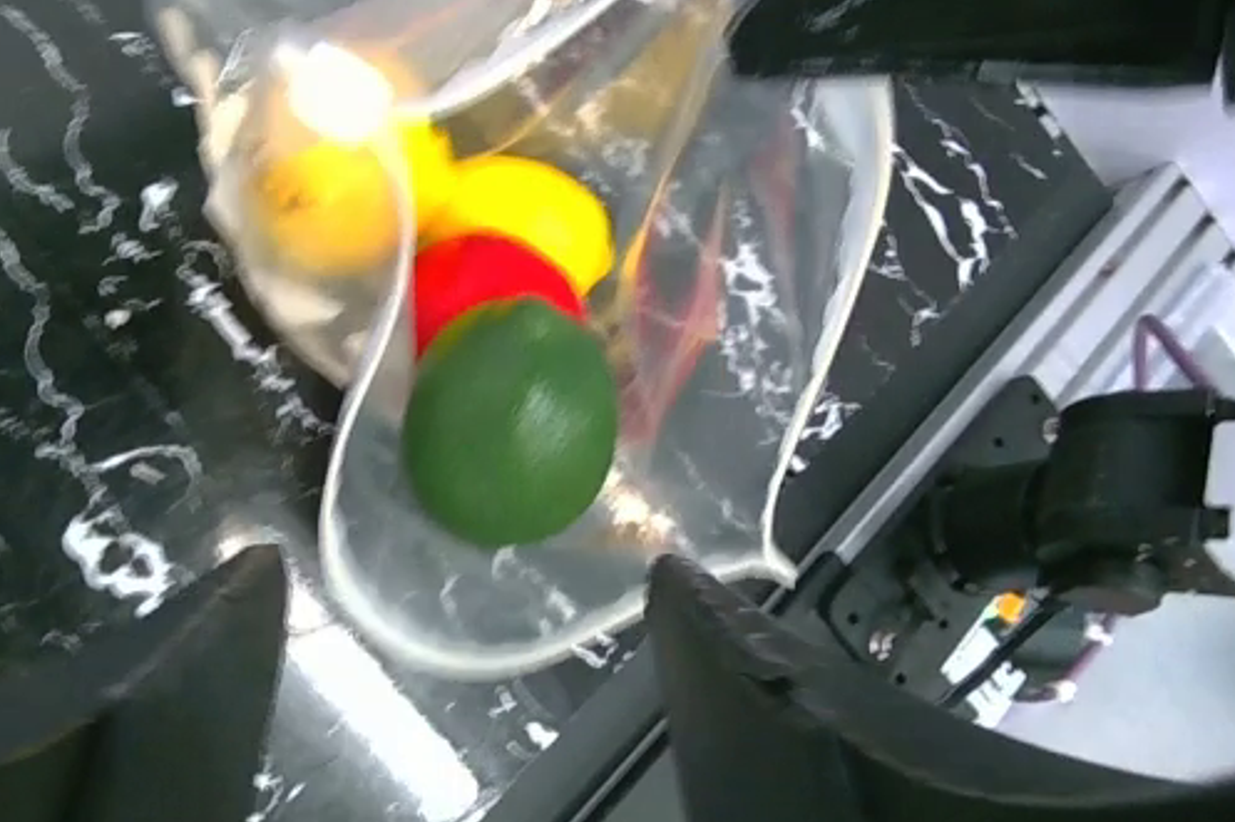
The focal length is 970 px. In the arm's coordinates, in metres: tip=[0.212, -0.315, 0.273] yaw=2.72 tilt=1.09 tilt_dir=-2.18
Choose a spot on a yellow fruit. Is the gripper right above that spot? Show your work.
Yellow fruit: at (530, 202)
Going straight down, the gripper lands at: (258, 618)
Offset right in the picture ≈ 0.087 m
Offset up in the picture ≈ 0.161 m
Picture right, in the arm's axes = (cos(yaw), sin(yaw)) = (cos(2.72), sin(2.72)) = (-0.912, 0.409)
Picture up, in the arm's axes = (-sin(yaw), cos(yaw)) = (-0.409, -0.912)
Move = offset right × picture right + offset up × picture up = 0.087 × (-0.912, 0.409) + 0.161 × (-0.409, -0.912) = (-0.145, -0.111) m
New position = tip + move = (0.212, -0.315) + (-0.145, -0.111) = (0.067, -0.426) m
Length of the move = √((-0.145)² + (-0.111)²) = 0.183 m
Lined up (within 0.02 m)? 0.183 ≥ 0.02, so no
